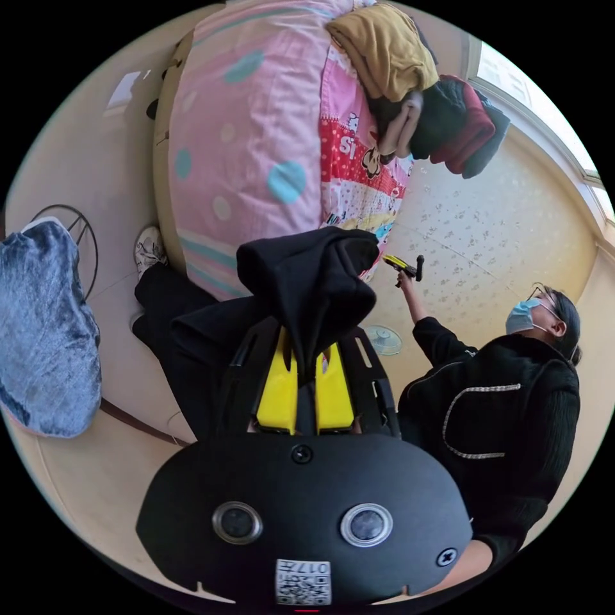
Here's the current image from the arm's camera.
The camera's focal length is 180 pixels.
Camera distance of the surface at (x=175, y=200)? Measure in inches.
14.2 in
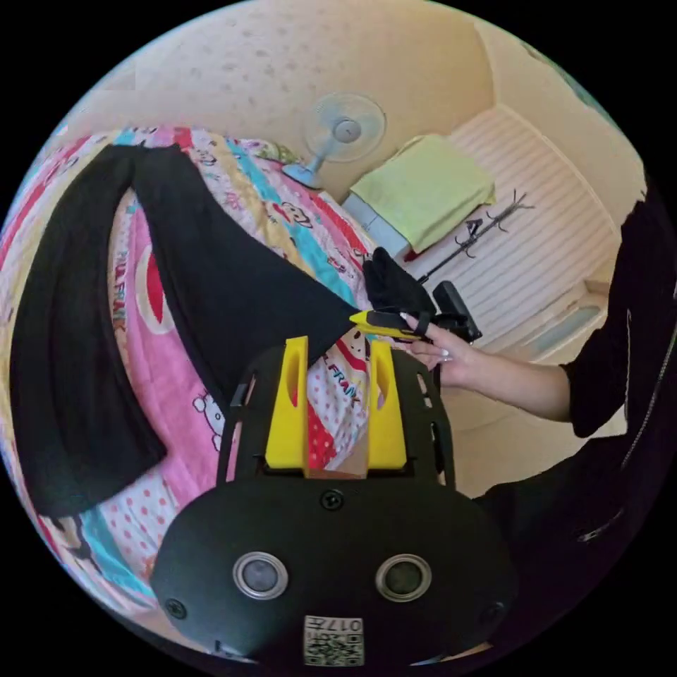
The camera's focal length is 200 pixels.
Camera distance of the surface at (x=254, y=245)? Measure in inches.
16.9 in
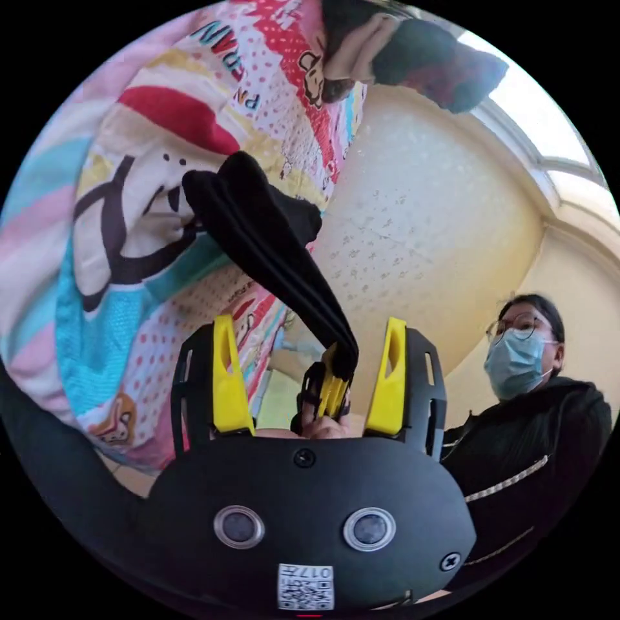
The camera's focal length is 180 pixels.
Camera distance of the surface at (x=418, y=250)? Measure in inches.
57.2 in
